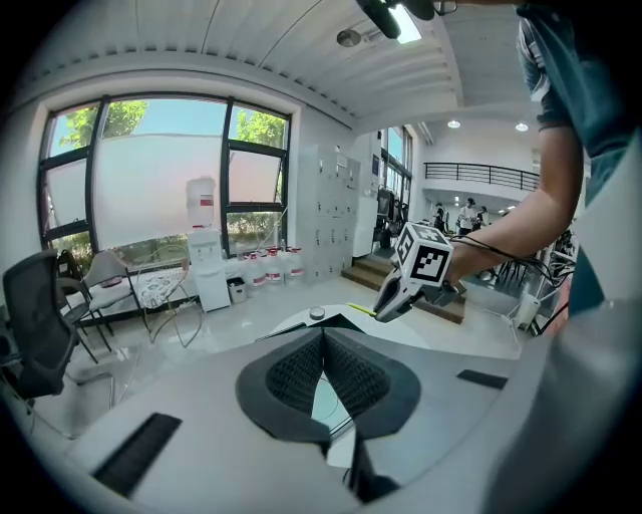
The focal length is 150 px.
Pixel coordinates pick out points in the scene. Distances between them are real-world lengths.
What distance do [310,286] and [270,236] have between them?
3.585 ft

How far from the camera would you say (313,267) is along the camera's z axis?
2266 mm

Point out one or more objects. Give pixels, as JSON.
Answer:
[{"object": "knife", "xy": [366, 313]}]

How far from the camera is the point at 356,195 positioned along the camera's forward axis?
100.00 inches

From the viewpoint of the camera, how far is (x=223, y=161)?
1684 mm

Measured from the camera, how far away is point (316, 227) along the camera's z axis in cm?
211.4

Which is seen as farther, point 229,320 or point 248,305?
point 248,305

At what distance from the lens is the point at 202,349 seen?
1002 millimetres

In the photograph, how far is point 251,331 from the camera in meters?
1.333

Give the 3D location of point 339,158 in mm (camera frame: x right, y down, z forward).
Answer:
(271, -1486, 2069)

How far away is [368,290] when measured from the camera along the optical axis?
7.587 ft

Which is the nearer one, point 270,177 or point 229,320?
point 229,320

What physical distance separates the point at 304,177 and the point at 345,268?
1740 millimetres

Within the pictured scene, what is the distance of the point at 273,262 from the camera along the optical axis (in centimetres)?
205.0

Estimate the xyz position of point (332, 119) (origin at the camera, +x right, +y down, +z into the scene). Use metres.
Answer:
(0.207, -2.600, 2.329)

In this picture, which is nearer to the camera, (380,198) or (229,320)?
(229,320)

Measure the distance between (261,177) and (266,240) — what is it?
104.8cm

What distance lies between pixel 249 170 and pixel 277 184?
0.527 meters
